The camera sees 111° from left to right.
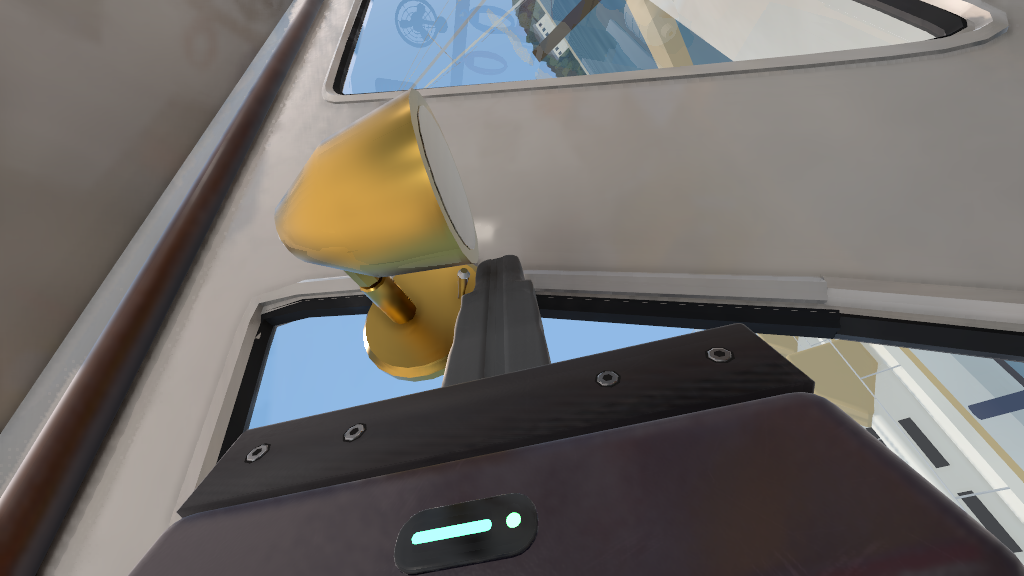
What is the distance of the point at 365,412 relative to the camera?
7.6 centimetres

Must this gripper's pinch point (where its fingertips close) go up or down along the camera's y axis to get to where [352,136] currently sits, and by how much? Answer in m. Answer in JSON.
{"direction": "up", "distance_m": 0.048}

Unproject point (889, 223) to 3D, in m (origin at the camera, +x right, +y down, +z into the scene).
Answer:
(0.196, -0.033, 0.186)

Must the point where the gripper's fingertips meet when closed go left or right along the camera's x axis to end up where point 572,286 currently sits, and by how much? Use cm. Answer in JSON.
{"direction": "right", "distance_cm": 4.0}

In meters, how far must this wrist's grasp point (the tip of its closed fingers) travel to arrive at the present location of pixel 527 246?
0.062

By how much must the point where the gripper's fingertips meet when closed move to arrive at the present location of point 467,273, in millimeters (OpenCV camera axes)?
(-20, -3, 10)

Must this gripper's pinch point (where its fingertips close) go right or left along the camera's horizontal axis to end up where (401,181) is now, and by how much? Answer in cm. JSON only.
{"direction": "left", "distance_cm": 3.2}

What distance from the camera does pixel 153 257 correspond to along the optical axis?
314 millimetres

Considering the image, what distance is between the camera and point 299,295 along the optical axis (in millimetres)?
269

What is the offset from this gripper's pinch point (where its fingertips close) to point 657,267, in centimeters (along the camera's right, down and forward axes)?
(8.8, -0.7, 2.1)

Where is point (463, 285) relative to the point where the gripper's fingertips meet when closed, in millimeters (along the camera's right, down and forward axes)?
(-22, 3, 15)

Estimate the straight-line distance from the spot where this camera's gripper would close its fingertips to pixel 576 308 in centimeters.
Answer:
5.0

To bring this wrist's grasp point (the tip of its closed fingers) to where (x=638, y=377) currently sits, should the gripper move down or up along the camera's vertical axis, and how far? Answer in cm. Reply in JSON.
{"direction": "down", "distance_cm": 2.1}

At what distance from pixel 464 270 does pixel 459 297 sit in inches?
0.87

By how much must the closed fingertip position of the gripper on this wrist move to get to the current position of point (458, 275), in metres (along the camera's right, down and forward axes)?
(-0.024, -0.002, 0.010)

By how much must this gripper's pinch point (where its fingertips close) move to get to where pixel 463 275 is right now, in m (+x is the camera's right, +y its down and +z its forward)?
(-0.022, -0.002, 0.009)

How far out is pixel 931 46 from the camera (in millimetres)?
246

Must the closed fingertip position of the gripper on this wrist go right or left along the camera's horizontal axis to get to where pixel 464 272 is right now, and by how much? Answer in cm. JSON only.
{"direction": "left", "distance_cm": 2.1}
